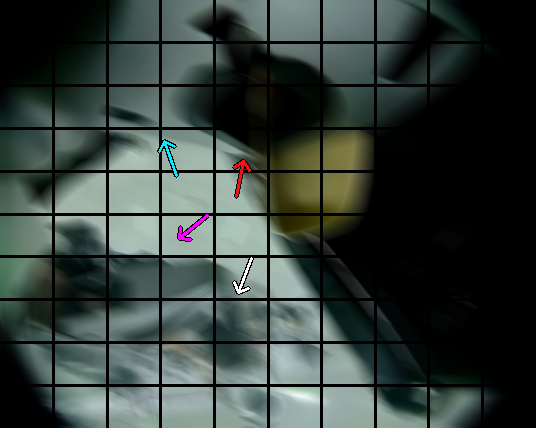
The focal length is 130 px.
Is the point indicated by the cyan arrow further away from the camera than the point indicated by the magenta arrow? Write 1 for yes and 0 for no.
0
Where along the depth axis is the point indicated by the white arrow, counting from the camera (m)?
Close to 2.12 m.
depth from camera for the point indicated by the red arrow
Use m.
It's roughly 0.47 m from the lens.
